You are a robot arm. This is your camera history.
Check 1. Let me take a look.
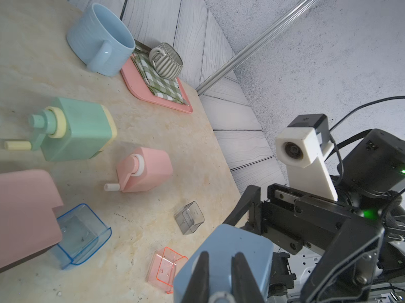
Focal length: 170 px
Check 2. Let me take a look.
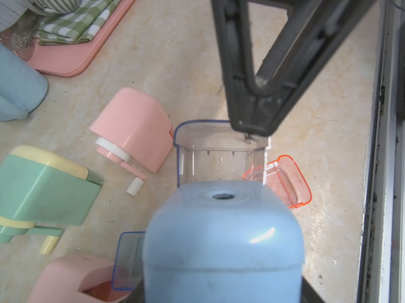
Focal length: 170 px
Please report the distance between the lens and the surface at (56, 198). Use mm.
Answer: 179 mm
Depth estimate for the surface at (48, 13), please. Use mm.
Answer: 394 mm
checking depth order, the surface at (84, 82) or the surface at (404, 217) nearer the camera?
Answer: The surface at (404, 217)
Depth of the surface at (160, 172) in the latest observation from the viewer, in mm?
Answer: 229 mm
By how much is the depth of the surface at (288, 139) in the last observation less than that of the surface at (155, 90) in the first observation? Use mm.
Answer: 309 mm
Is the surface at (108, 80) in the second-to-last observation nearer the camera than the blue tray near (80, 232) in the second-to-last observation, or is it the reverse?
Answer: The blue tray near (80, 232) in the second-to-last observation
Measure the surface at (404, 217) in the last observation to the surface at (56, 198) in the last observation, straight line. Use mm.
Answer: 368 mm
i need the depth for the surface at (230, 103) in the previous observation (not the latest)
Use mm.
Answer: 822 mm
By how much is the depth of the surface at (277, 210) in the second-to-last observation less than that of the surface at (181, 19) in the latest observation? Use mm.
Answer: 169 mm
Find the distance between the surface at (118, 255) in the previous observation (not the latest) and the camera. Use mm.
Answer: 257 mm
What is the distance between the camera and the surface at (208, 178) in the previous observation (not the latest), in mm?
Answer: 591 mm
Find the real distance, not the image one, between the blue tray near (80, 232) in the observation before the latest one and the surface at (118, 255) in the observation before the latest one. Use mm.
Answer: 60 mm
